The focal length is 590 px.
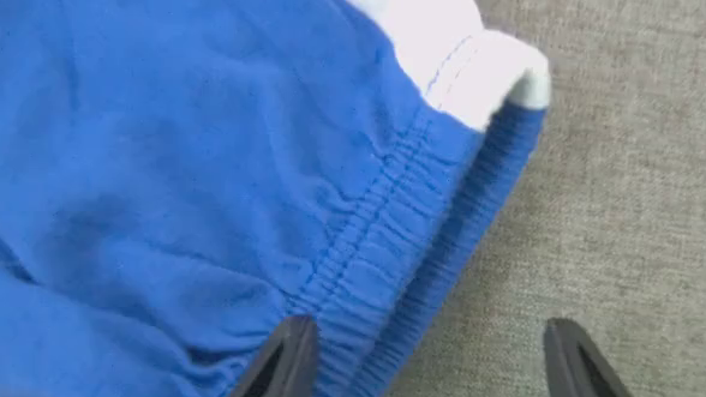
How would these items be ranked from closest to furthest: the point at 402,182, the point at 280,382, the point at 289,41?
1. the point at 280,382
2. the point at 402,182
3. the point at 289,41

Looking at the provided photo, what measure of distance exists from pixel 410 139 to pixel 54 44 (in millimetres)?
93

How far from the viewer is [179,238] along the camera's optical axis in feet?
0.434

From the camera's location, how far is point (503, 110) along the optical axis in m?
0.124

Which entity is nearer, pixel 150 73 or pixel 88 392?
pixel 88 392

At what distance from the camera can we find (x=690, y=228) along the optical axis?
0.423 feet

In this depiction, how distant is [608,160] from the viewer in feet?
0.445

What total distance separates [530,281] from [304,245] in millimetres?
53

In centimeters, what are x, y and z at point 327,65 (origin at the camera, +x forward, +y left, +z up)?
(13.4, 0.5, 2.9)

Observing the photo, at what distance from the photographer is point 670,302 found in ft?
0.417

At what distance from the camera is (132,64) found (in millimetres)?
146

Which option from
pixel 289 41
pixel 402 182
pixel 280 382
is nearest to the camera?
pixel 280 382

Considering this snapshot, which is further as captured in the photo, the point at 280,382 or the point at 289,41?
the point at 289,41

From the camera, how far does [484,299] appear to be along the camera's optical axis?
136 millimetres

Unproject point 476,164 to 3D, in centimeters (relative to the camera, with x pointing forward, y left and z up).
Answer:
(12.6, -2.6, 0.7)

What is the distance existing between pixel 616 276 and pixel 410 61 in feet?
0.221

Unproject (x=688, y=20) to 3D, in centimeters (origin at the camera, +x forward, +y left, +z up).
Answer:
(13.9, -8.2, 4.4)

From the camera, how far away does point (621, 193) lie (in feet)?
0.438

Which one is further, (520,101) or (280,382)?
(520,101)

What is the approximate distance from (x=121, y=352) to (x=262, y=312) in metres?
0.028

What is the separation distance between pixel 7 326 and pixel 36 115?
1.93 inches

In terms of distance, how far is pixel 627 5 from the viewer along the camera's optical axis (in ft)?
0.469

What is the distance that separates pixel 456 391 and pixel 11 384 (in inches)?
3.66
